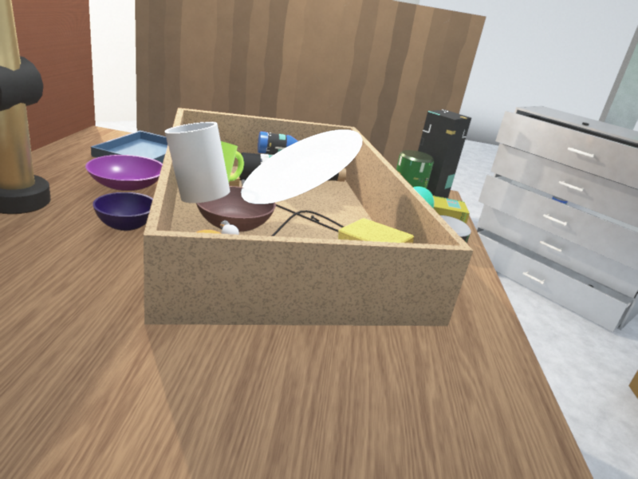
<question>Along the viewing direction, how far away is the bowl at (236,209)? Round it. Say it as you would aloud.</question>
<answer>Thirty-five inches</answer>
<question>Give an estimate of the distance between the point at (99,159) and the box at (443,148). Round it. Say it as you would aloud.</question>
<answer>Twenty-eight inches</answer>
<question>Depth estimate for the bottle at (273,143), please. Round it. Say it as you would aloud.</question>
<answer>Forty inches</answer>
<question>farther from camera: the point at (13,295) than the box at (443,148)?</question>
<answer>No</answer>
